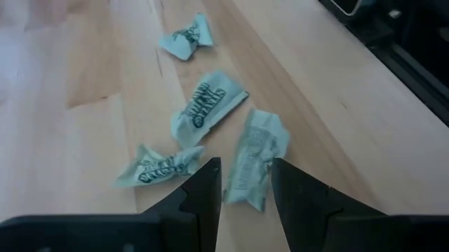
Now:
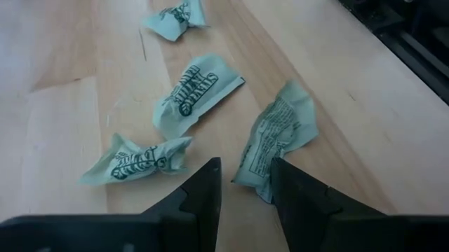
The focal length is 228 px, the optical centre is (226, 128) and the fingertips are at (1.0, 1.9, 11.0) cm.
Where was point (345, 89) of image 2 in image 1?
[338, 99]
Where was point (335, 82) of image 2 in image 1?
[329, 93]
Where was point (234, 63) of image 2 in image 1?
[239, 78]
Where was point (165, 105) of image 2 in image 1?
[181, 118]
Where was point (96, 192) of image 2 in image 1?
[126, 194]
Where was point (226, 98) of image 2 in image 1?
[232, 110]
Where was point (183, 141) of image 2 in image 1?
[197, 149]
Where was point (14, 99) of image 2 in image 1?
[52, 115]
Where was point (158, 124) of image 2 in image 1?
[176, 136]
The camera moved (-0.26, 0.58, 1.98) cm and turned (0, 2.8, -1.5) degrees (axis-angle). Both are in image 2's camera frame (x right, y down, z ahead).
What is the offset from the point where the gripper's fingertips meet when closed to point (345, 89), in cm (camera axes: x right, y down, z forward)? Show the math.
Same point in image 1: (338, 99)
Lens distortion: small
Corrected for the turn = (338, 99) rotated by (0, -2.8, 1.5) degrees = (325, 102)
Parallax in x = 325 - 345 = -20 px
Pixels from centre = 325 - 226 = 99 px
Depth = (focal length * move right - pixels from centre * move ahead) / parallax = (228 * (-0.26) - 99 * 1.98) / (-20) = (-59.28 - 196.02) / (-20) = -255.3 / (-20) = 12.8 cm
Right of the camera = (x - centre x) * depth / focal length = (345 - 226) * 12.8 / 228 = 6.7 cm
Down from the camera = (y - centre y) * depth / focal length = (89 - 128) * 12.8 / 228 = -2.2 cm
Offset = (right, down, depth) - fingertips = (6.7, -2.2, 12.8) - (1.0, 1.9, 11.0) = (5.7, -4.1, 1.8) cm
Between the fingers? no
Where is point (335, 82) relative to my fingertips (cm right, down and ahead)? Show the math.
Same point in image 1: (329, 93)
Lens distortion: small
Corrected for the turn = (329, 93) rotated by (0, -2.8, 1.5) degrees = (317, 96)
Parallax in x = 317 - 335 = -18 px
Pixels from centre = 317 - 226 = 91 px
Depth = (focal length * move right - pixels from centre * move ahead) / parallax = (228 * (-0.26) - 91 * 1.98) / (-18) = (-59.28 - 180.18) / (-18) = -239.46 / (-18) = 13.3 cm
Right of the camera = (x - centre x) * depth / focal length = (335 - 226) * 13.3 / 228 = 6.4 cm
Down from the camera = (y - centre y) * depth / focal length = (82 - 128) * 13.3 / 228 = -2.7 cm
Offset = (right, down, depth) - fingertips = (6.4, -2.7, 13.3) - (1.0, 1.9, 11.0) = (5.4, -4.6, 2.3) cm
Between the fingers? no
